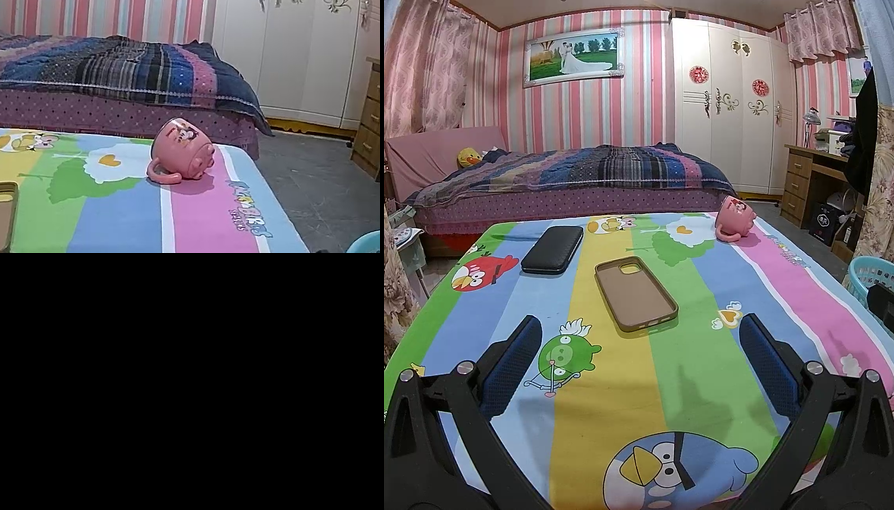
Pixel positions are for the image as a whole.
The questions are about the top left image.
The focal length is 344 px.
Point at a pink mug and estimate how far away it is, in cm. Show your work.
Location: (183, 157)
Opposite edges: (176, 183), (188, 121)
Size in the image = √((188 − 176)² + (183 − 121)²) = 63 px
True size ≈ 9.2 cm
Distance from the camera = focal length × true size / size in the image = 344 × 9.2 / 63 = 50.2 cm
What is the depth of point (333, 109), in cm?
261.7
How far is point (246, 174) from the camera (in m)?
0.54
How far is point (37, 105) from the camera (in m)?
1.24
